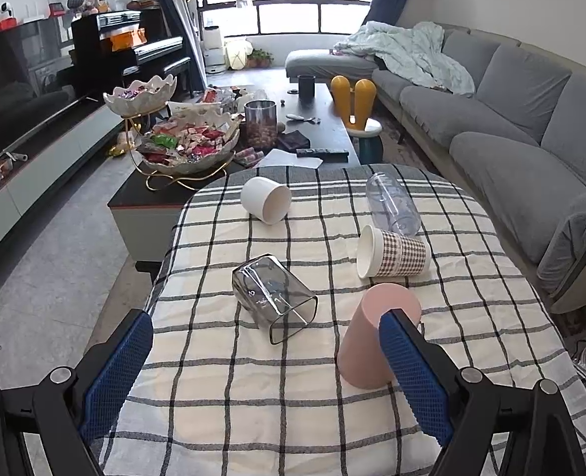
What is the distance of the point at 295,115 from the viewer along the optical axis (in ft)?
3.888

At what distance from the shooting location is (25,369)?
688 millimetres

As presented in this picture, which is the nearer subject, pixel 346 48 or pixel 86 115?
pixel 86 115

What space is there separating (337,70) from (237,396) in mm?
2536

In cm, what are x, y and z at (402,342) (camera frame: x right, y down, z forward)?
(3.7, 3.5, 9.4)

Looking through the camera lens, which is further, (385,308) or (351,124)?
(351,124)

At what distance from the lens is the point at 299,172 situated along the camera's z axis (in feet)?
2.098

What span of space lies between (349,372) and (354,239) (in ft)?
0.765

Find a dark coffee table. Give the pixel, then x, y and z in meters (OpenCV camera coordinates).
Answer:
(319,124), at (0.109, -0.435, 1.120)

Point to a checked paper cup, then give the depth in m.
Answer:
(392, 252), 0.384 m

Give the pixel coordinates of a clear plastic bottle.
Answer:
(392, 201)

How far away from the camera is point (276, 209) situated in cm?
50.0

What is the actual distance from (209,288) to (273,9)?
15.891 feet

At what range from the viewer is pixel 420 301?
39.0 cm

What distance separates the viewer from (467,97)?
5.188 ft

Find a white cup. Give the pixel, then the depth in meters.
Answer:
(267,200), 0.471 meters

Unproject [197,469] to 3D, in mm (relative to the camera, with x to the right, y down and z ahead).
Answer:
(-86, 226, 224)

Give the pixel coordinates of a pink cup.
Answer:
(372, 337)

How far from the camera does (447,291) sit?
1.315 ft

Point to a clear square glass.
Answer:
[275,297]

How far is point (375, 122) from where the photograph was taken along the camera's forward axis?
5.098 feet

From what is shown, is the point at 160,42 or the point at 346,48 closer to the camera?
the point at 160,42

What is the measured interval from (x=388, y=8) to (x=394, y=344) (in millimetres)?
3632
